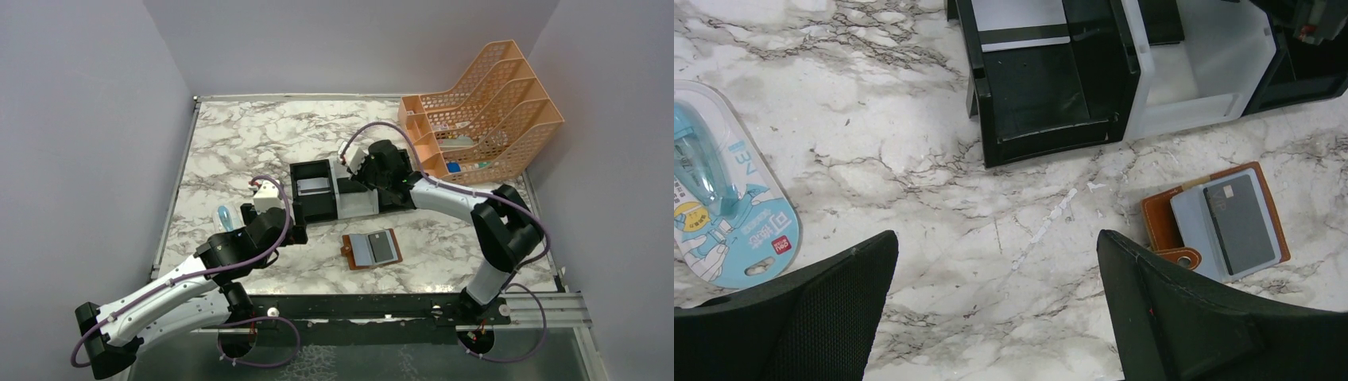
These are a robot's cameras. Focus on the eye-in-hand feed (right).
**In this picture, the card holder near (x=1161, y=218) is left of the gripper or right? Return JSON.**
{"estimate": "right"}

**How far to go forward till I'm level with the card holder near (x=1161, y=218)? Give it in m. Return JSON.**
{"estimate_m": 0.087}

